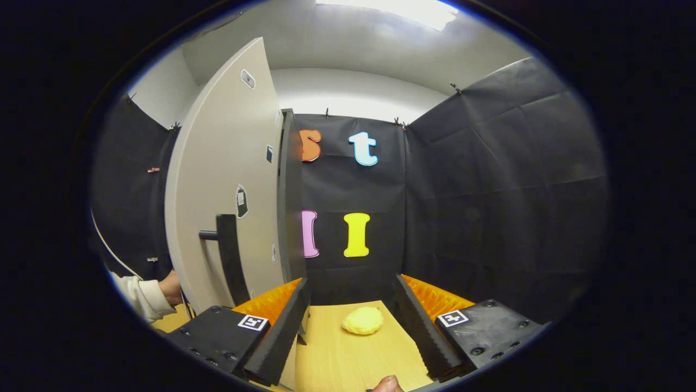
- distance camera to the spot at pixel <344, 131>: 1067 mm
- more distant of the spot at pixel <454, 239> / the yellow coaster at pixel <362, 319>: the spot at pixel <454, 239>
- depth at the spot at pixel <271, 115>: 332 mm
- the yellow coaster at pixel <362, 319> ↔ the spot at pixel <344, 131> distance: 1163 mm
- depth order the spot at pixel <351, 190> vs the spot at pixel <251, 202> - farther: the spot at pixel <351, 190>
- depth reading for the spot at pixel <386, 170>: 1105 mm
